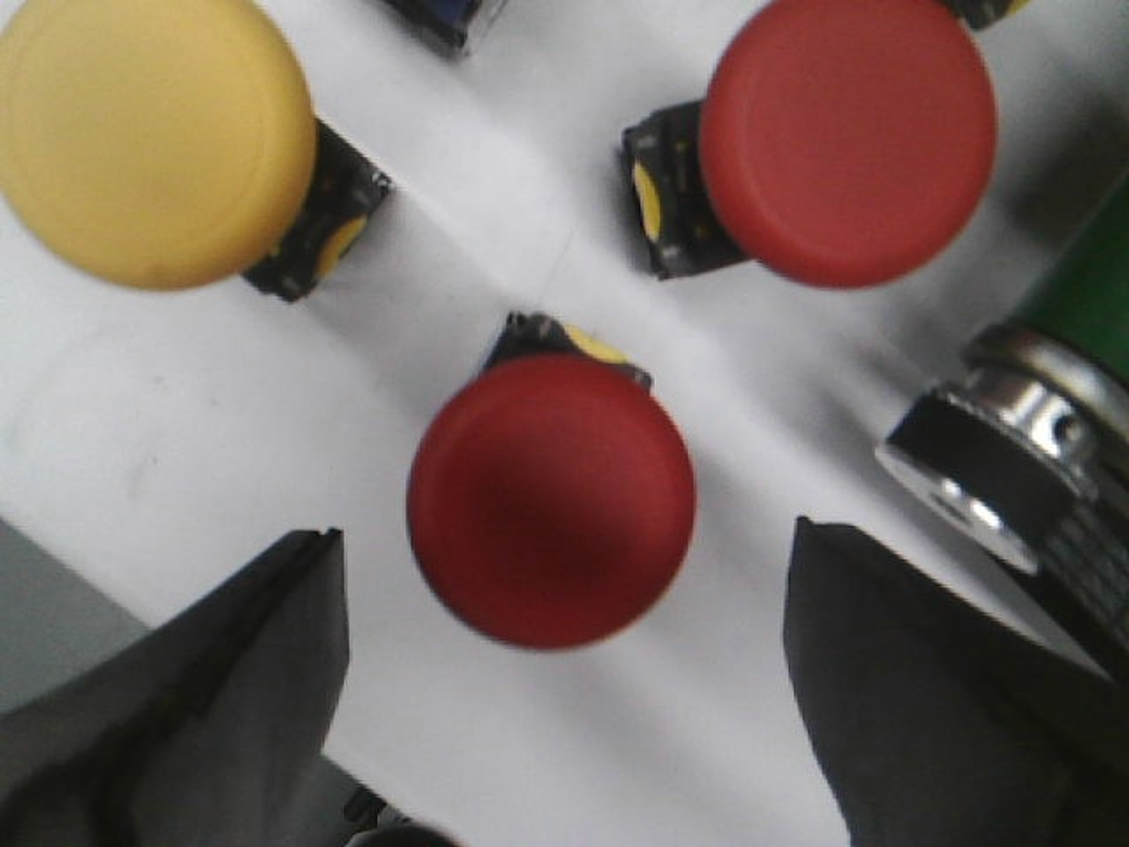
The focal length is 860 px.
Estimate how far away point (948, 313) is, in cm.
19.0
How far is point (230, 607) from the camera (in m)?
0.09
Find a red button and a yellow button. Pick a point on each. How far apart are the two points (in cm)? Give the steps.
Red button: at (551, 489), depth ~ 11.2 cm
Yellow button: at (159, 133), depth ~ 10.3 cm
Difference across the image ~ 6.3 cm
Depth difference = 11.2 - 10.3 = 0.9 cm
Straight-line distance = sqrt(difference across the image**2 + depth difference**2) = sqrt(6.3**2 + 0.9**2) = 6.4 cm
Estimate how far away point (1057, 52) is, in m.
0.18
